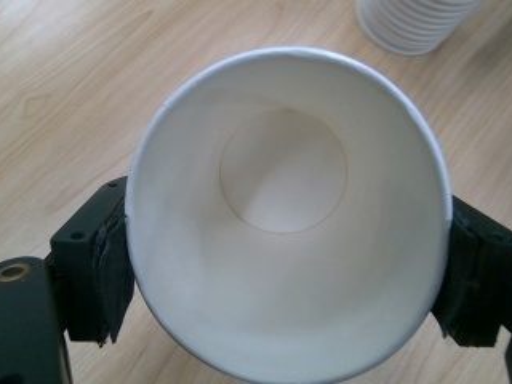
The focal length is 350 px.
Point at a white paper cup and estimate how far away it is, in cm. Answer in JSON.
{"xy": [287, 212], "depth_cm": 13.3}
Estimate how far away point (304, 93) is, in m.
0.094
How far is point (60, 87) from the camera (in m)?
0.219
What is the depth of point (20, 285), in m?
0.063
